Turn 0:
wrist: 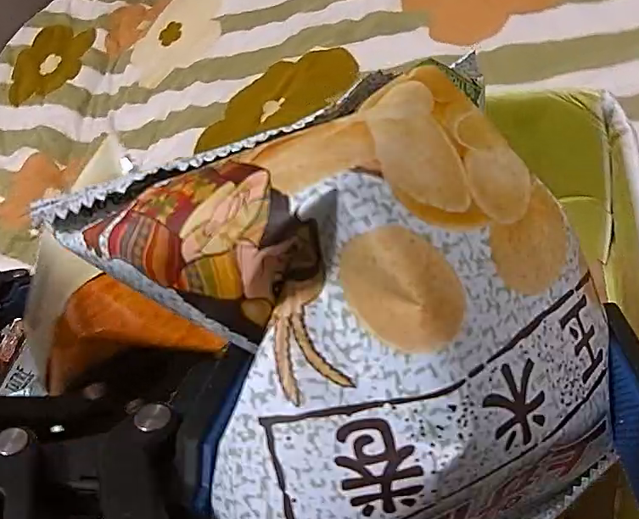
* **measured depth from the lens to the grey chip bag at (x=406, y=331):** 3 in
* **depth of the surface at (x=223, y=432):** 3 in
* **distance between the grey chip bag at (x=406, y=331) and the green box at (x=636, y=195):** 7 in
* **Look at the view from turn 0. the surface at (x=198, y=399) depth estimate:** 3 in
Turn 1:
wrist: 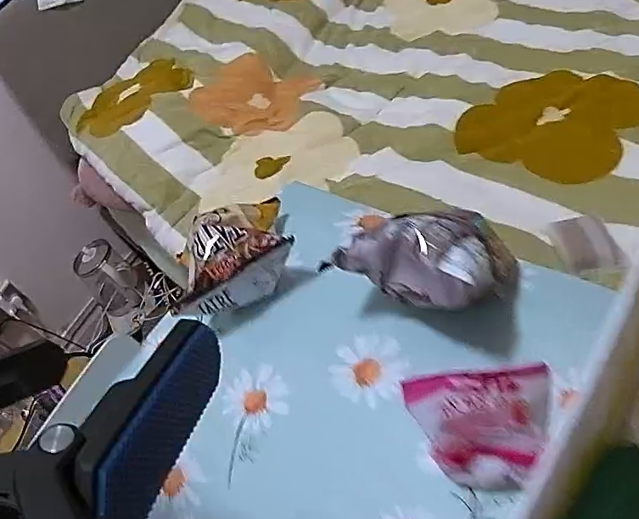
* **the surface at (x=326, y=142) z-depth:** 34 in
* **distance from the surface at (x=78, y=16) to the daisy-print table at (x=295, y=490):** 50 in
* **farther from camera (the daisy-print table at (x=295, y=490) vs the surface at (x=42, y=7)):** the surface at (x=42, y=7)
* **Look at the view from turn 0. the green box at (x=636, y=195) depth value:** 7 in
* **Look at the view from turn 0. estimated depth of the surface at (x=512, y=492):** 3 in
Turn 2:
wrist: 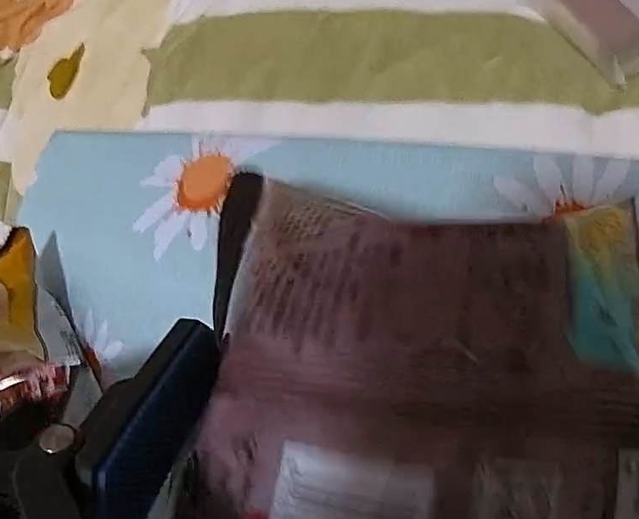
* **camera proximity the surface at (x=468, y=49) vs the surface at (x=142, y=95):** the surface at (x=468, y=49)
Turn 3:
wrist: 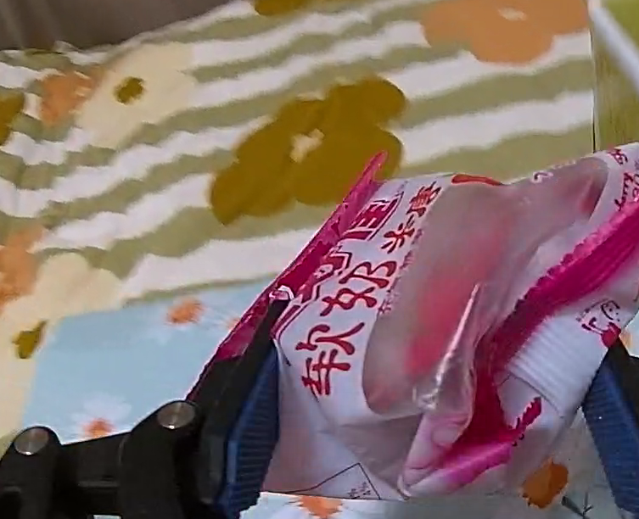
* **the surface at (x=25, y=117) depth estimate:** 40 in
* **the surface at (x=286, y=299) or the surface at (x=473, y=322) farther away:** the surface at (x=286, y=299)
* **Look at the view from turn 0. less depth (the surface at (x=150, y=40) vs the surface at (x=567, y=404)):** the surface at (x=567, y=404)
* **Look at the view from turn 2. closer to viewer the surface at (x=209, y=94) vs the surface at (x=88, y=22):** the surface at (x=209, y=94)
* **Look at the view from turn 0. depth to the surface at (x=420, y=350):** 3 in
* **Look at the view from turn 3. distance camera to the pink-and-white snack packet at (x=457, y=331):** 4 in
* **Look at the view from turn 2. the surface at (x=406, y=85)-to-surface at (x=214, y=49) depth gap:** 3 in
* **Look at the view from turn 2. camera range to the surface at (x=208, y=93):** 16 in
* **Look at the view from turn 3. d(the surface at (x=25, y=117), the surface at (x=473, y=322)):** 47 in
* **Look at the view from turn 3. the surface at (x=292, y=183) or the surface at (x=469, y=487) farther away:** the surface at (x=292, y=183)
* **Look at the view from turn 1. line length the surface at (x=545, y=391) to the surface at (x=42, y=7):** 54 in
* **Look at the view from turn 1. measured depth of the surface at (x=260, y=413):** 16 in
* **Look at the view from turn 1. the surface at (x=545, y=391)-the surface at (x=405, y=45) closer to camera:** the surface at (x=545, y=391)
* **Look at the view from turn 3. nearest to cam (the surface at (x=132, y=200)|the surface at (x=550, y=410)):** the surface at (x=550, y=410)
